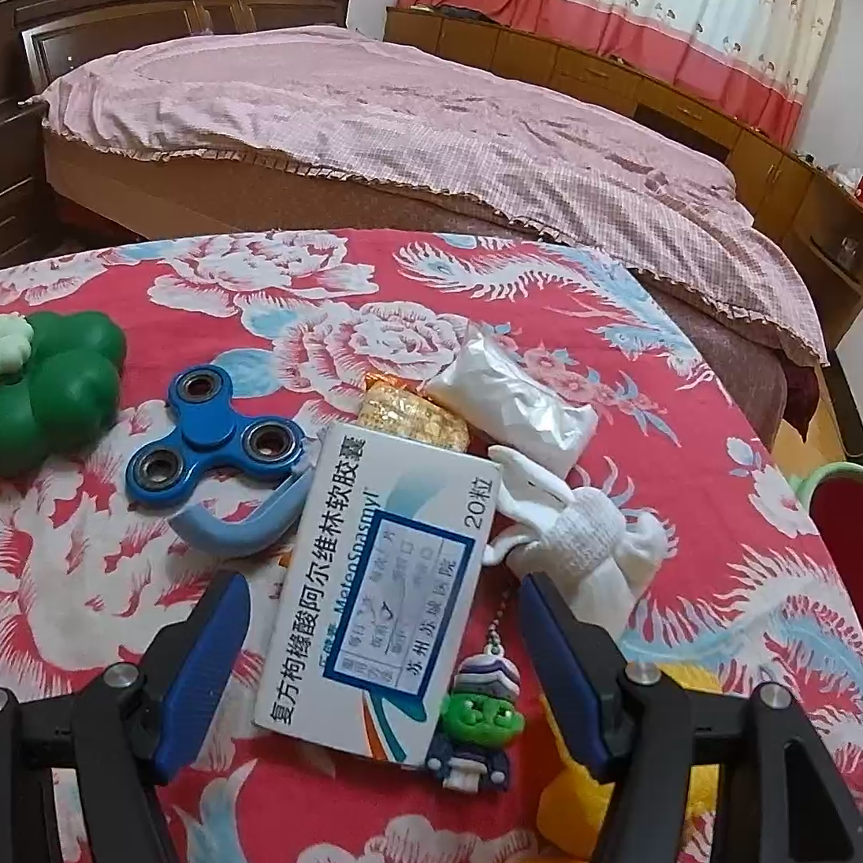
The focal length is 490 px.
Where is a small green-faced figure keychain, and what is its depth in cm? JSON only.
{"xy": [477, 719], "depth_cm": 12.3}
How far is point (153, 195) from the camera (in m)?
0.873
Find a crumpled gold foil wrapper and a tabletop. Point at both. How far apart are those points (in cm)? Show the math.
Crumpled gold foil wrapper: at (411, 416), depth ≈ 18.8 cm
Tabletop: at (0, 639), depth ≈ 12.2 cm
Gap across the image ≈ 16.9 cm
Depth gap = 18.8 − 12.2 = 6.6 cm
Straight-line distance = √(gap across the image² + depth gap²) = √(16.9² + 6.6²) = 18.1 cm
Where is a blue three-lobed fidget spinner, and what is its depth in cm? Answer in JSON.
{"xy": [214, 435], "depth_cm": 18.0}
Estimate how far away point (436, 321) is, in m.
0.262
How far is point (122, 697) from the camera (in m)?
0.066
